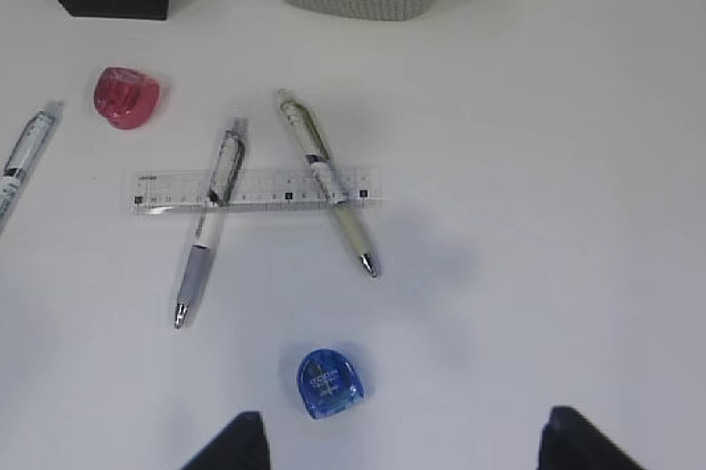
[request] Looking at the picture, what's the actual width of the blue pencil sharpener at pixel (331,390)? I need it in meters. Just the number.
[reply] 0.035
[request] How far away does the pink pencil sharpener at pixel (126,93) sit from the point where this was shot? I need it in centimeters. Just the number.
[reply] 44.2
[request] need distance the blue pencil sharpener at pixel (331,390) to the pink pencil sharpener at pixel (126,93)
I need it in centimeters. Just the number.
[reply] 24.6
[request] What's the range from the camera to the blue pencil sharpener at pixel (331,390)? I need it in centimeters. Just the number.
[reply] 39.8
